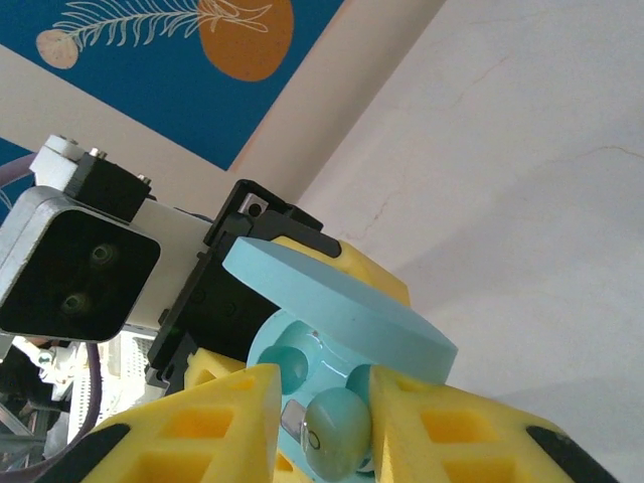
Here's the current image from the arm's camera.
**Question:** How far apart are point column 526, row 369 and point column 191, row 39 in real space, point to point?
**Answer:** They're about 63.4 centimeters apart.

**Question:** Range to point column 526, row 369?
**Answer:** Somewhere near 38.4 centimeters.

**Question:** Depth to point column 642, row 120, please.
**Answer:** About 39.4 centimeters from the camera.

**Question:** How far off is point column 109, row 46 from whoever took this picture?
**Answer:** It's 57.0 centimeters away.

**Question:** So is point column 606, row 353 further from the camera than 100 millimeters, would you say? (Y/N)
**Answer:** Y

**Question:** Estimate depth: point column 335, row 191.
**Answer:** Close to 70.0 centimeters.

